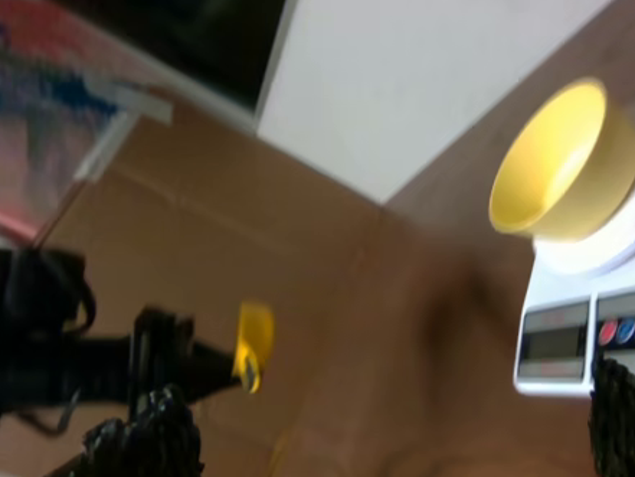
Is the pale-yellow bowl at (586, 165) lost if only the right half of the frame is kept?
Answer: No
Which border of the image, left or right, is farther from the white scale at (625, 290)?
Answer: Left
